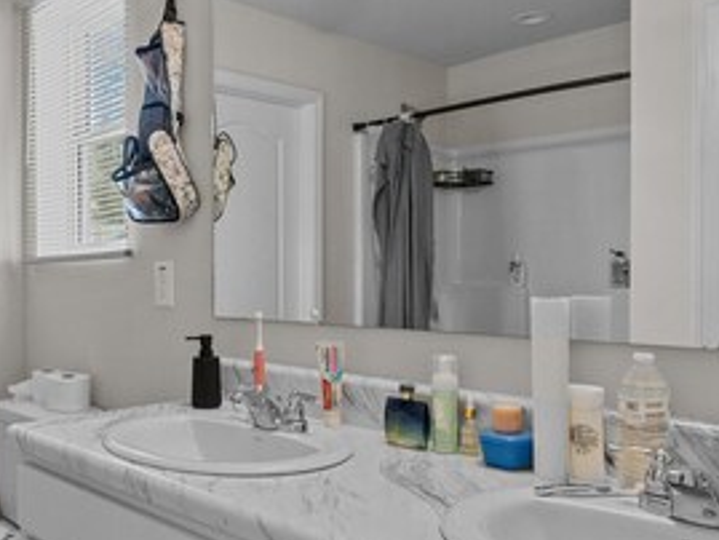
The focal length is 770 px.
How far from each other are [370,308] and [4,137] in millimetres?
1661

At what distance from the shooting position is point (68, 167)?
2.41m

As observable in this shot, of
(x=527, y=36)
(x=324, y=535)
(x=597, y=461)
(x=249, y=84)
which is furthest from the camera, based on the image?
(x=249, y=84)

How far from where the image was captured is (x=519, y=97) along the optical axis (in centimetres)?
136

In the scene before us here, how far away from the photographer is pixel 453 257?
1.45 metres

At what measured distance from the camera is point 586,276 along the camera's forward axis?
1.29 meters

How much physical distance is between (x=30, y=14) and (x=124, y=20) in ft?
2.00

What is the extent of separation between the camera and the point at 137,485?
3.68 ft

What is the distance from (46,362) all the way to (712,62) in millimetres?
2071

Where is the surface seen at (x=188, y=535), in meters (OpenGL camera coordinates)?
(-0.25, -0.38, -1.07)

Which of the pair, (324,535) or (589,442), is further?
(589,442)

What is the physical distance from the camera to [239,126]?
181 cm

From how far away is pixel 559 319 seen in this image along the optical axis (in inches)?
46.7

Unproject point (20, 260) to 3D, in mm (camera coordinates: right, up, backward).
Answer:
(-1215, 35, -2584)

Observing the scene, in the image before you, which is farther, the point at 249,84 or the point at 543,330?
the point at 249,84

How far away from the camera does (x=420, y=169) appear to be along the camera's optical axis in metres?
1.50

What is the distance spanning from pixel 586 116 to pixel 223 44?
3.03ft

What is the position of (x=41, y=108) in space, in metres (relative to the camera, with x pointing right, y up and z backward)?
(-1.10, 0.56, -2.51)

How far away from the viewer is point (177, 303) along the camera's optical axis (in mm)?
1994

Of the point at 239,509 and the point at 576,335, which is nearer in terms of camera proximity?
the point at 239,509

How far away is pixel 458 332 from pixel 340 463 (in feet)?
1.16

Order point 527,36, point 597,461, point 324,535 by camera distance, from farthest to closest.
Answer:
point 527,36 → point 597,461 → point 324,535

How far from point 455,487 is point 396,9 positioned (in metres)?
0.91
